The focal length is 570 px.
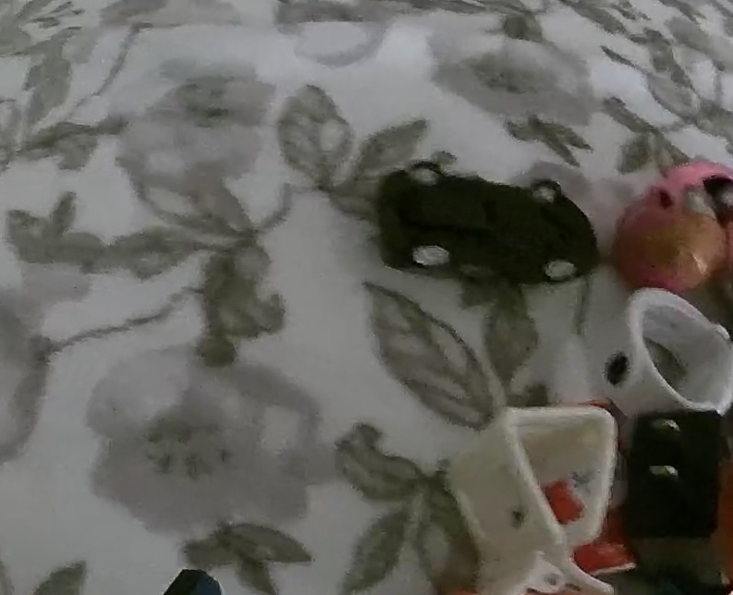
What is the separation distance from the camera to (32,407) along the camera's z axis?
0.16 meters

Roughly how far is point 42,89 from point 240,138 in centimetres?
10.3

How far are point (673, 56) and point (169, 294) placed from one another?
0.28m

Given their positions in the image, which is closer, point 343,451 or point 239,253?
point 343,451

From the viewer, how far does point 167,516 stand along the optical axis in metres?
0.15

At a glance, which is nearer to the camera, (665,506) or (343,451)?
(665,506)

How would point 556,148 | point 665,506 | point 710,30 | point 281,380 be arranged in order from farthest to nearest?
point 710,30 > point 556,148 > point 281,380 > point 665,506

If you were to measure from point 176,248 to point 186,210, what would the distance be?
0.01m

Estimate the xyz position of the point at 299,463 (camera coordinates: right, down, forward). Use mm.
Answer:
(-21, 49, 163)

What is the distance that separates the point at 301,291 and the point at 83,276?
0.08 meters

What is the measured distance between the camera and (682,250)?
171mm

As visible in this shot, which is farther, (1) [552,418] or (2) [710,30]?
(2) [710,30]

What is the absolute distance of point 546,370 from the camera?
7.26 inches

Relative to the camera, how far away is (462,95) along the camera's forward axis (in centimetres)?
23.0

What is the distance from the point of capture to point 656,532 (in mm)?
126

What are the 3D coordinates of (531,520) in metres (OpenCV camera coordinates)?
(0.040, 0.053, 0.125)

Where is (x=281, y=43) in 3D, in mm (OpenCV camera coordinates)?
(-39, -112, 229)

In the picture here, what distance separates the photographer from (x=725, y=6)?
0.32 meters

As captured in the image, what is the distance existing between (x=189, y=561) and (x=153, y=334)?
0.07m

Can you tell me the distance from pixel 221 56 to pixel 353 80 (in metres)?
0.06

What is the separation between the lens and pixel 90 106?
20.9cm

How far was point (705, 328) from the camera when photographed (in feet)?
0.58

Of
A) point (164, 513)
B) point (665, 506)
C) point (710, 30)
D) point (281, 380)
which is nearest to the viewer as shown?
point (665, 506)
